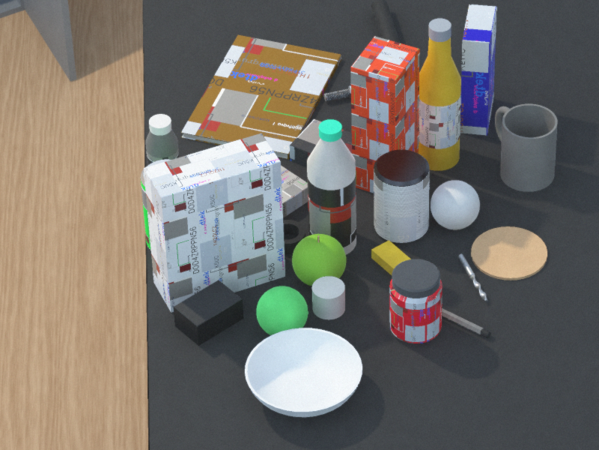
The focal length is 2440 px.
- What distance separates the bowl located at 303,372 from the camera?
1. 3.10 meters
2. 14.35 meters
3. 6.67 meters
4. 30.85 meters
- 1
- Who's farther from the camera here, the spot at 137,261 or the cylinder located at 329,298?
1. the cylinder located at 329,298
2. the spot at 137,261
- 2
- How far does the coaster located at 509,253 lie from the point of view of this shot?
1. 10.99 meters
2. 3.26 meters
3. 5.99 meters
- 2
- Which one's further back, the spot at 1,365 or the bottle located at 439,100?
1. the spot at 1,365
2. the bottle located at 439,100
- 1
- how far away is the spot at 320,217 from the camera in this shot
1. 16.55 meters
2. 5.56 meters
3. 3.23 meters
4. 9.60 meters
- 3
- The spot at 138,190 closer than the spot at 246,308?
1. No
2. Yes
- 1
